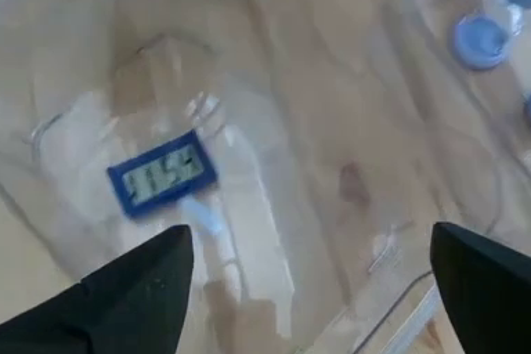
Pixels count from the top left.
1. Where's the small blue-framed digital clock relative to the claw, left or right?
Left for the small blue-framed digital clock.
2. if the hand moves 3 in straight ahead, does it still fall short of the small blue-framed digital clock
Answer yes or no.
yes
